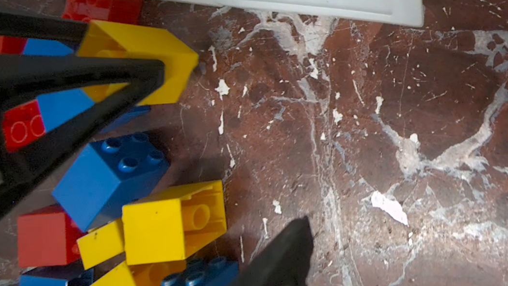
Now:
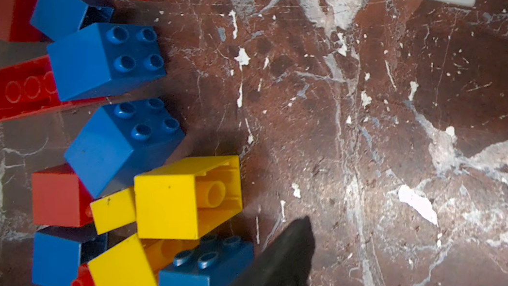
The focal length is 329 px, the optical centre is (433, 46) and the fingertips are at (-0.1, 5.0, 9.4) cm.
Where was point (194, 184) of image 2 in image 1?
[180, 208]
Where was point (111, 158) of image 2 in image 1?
[98, 191]
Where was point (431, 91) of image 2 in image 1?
[395, 103]
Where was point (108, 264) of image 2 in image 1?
out of view
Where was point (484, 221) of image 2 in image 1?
[449, 216]
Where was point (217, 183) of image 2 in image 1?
[201, 206]
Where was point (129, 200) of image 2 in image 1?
[116, 232]
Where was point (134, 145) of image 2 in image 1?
[121, 177]
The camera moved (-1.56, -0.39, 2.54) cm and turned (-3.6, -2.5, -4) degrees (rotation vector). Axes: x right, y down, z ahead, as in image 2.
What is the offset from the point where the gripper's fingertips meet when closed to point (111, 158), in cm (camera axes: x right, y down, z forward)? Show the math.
Same point in image 1: (98, 191)
Lens distortion: small, but non-square pixels can throw off triangulation
Depth by eye ≈ 18.2 cm
Right of the camera ≈ -17.9 cm
Down from the camera ≈ 5.8 cm
From the fingertips = (right, down, depth) - fingertips = (-17.9, 5.8, 18.2) - (-0.1, 5.0, 9.4) = (-17.8, 0.8, 8.8) cm
Would closing now pinch that exact spot? no
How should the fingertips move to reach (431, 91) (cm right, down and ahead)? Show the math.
Same point in image 1: (395, 103)
Lens distortion: small
Corrected for the turn = (395, 103) rotated by (3.6, 2.5, 4) degrees = (407, 79)
Disparity in x = 407 - 431 = -24 px
Pixels from centre = 407 - 433 = -26 px
Depth = (focal length · move right - pixels from centre · move ahead) / disparity = (329 · (-1.56) - (-26) · 2.54) / (-24) = (-513.24 - (-66.04)) / (-24) = -447.2 / (-24) = 18.6 cm
Right of the camera = (x - centre x) · depth / focal length = (431 - 433) · 18.6 / 329 = -0.1 cm
Down from the camera = (y - centre y) · depth / focal length = (91 - 46) · 18.6 / 329 = 2.5 cm
From the fingertips = (right, down, depth) - fingertips = (-0.1, 2.5, 18.6) - (-0.1, 5.0, 9.4) = (0.0, -2.5, 9.2) cm
Would closing now pinch that exact spot? no
